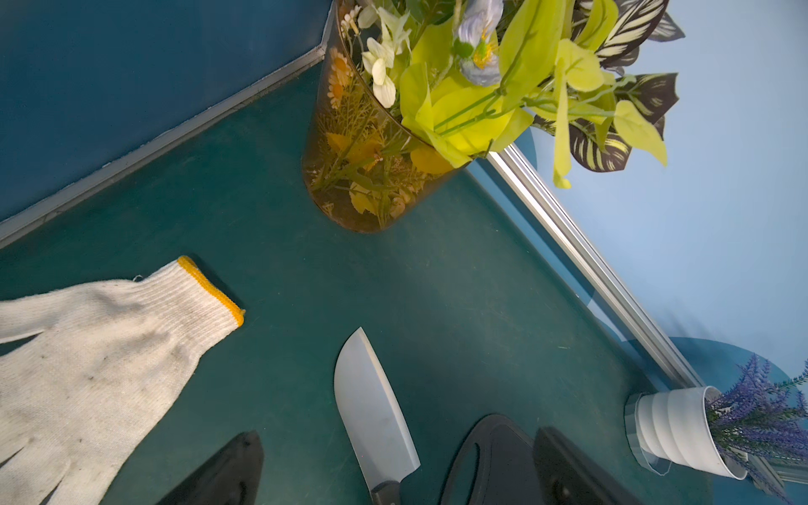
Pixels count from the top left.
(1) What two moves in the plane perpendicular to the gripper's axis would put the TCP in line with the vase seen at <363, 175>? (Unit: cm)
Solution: The sideways and vertical offset from the gripper's axis to the vase seen at <363, 175> is 3.5 centimeters to the left and 3.8 centimeters up.
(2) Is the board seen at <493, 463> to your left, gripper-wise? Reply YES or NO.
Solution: NO
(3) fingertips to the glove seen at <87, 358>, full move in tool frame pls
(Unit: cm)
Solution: The TCP reaches the glove seen at <87, 358> after a tool-frame translation of 22.2 centimeters to the left, 5.7 centimeters down and 9.0 centimeters forward.
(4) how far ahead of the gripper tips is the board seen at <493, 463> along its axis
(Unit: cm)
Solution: Around 14.8 centimeters to go.
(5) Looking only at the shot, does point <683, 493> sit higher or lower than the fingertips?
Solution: In the shot, point <683, 493> appears lower than the fingertips.
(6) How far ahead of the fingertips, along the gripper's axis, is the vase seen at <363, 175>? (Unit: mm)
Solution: About 223 millimeters, forward only.
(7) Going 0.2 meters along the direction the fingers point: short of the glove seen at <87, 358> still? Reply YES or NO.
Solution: NO
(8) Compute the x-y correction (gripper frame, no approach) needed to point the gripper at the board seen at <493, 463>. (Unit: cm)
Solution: Go 11.8 centimeters to the right and 27.4 centimeters down.
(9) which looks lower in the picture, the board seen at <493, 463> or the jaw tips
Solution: The board seen at <493, 463> is lower in the picture.
